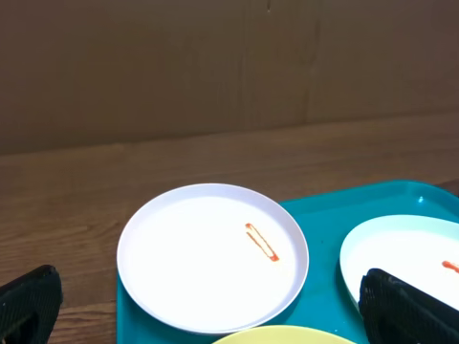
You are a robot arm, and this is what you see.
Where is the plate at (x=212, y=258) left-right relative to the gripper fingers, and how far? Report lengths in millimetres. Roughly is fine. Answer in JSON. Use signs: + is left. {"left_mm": -2}
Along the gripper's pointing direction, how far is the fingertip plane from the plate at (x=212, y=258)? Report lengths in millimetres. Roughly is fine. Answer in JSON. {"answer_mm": 180}
